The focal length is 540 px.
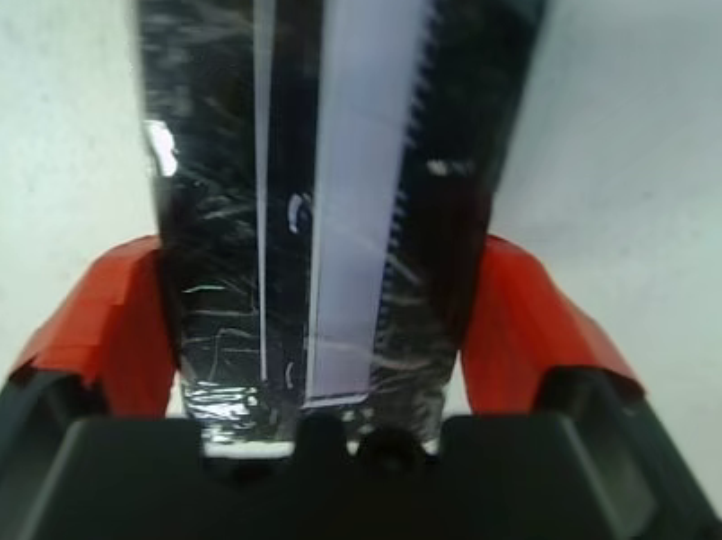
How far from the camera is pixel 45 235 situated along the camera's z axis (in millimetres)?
132

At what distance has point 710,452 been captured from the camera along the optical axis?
0.18 metres

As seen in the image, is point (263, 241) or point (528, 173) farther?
point (528, 173)

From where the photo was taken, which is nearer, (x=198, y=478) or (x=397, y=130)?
(x=198, y=478)

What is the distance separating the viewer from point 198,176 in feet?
0.30

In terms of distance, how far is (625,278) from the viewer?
0.15m

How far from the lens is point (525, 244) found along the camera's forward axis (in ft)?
0.46

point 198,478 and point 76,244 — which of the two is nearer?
point 198,478

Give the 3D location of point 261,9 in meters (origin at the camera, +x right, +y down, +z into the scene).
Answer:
(-0.015, -0.039, 0.082)

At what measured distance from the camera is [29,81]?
4.48 inches

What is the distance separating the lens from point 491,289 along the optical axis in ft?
0.34

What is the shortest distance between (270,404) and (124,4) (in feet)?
0.29

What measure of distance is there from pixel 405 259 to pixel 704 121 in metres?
0.08

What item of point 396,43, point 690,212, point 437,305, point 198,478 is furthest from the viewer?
point 690,212

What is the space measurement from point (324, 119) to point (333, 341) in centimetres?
4.3

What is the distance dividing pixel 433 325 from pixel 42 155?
0.319 ft

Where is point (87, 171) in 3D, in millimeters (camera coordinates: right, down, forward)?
(-65, -23, 124)

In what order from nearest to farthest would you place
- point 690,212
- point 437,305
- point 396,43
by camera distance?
point 396,43, point 437,305, point 690,212

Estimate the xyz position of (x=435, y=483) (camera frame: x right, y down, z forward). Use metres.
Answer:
(0.007, 0.021, 0.052)

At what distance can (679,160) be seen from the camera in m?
0.13

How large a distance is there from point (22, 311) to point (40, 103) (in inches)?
2.34

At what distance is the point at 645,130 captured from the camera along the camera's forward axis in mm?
126

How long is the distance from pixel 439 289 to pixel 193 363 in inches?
2.07
